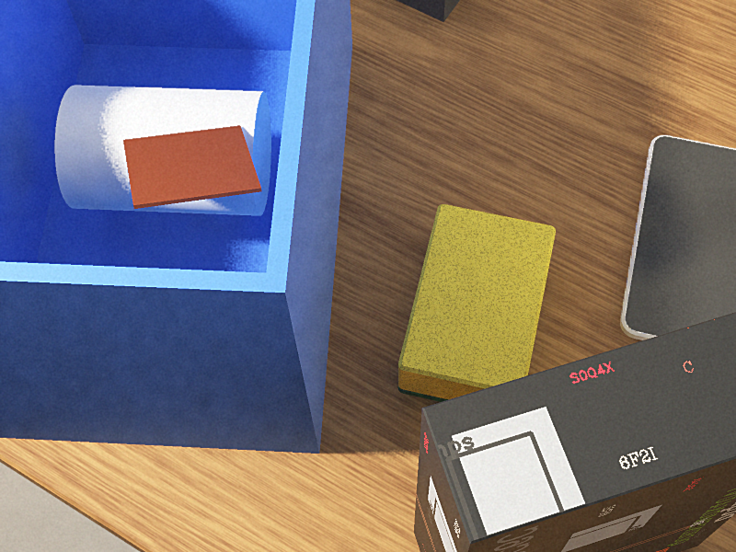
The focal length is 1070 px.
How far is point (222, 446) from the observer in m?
0.63

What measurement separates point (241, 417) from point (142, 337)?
4.36 inches

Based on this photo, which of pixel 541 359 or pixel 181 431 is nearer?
pixel 181 431

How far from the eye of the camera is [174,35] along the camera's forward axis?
2.459ft

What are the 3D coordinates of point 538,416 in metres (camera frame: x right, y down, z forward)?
(0.066, 0.054, 0.414)

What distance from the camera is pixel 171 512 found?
0.61 meters

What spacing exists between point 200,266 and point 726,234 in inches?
13.19

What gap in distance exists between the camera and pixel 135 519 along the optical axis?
0.61 m

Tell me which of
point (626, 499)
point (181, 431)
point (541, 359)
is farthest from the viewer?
point (541, 359)

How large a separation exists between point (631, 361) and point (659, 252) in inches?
10.51

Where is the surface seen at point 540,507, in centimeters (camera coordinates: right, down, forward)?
(6.4, 8.6, 39.8)

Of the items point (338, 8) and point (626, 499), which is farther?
point (338, 8)

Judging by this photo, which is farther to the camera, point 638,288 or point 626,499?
point 638,288

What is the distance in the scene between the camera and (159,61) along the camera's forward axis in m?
0.76

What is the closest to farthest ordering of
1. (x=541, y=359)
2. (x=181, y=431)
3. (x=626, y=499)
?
(x=626, y=499) < (x=181, y=431) < (x=541, y=359)

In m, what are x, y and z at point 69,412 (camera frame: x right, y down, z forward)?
(-0.164, 0.075, 0.587)

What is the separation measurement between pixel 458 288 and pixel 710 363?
0.23 metres

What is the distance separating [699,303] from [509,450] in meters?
0.29

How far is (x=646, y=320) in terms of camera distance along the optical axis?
653 millimetres

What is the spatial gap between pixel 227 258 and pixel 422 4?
23.8cm

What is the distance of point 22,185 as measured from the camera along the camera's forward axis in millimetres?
657

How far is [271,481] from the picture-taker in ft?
2.04

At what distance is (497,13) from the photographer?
2.532 ft
